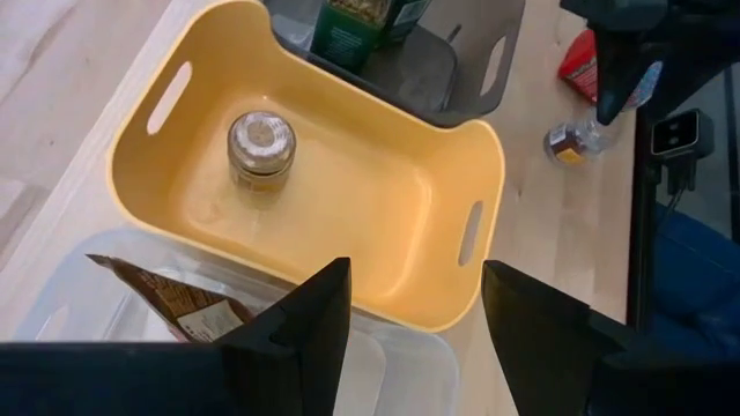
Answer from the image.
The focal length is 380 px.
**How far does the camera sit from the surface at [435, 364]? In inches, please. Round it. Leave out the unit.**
11

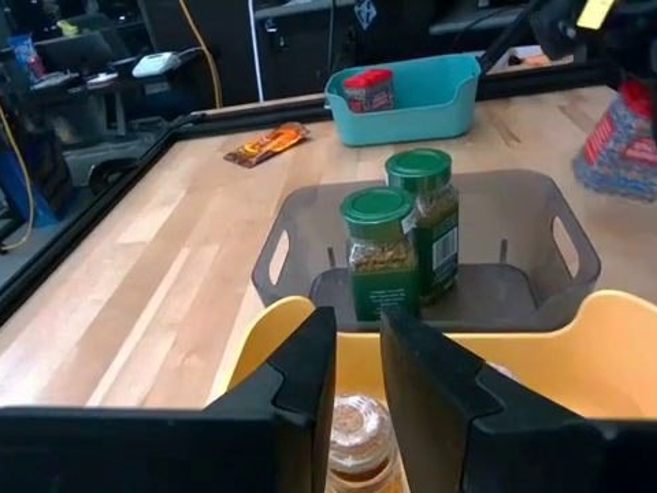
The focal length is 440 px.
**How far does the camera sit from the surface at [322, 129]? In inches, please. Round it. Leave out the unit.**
29

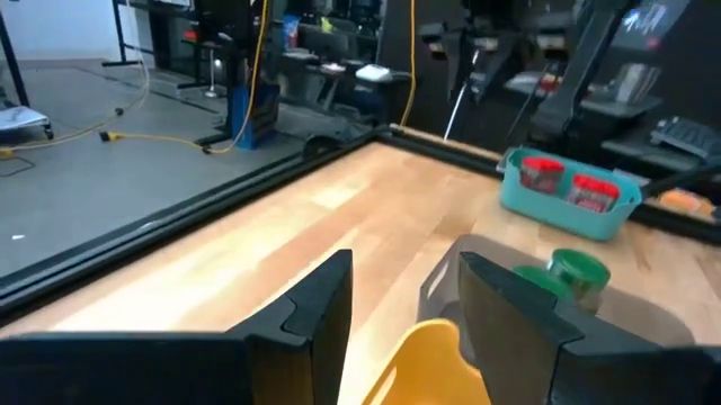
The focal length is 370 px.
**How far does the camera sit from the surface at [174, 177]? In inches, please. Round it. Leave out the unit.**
94

